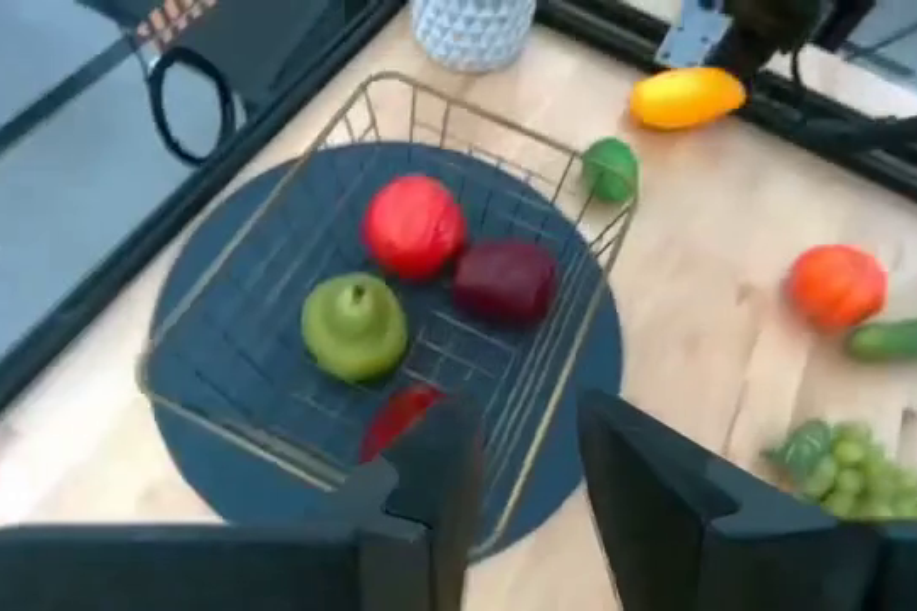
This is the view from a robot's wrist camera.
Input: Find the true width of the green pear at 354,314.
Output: 75 millimeters
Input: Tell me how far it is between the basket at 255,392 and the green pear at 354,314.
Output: 106 millimeters
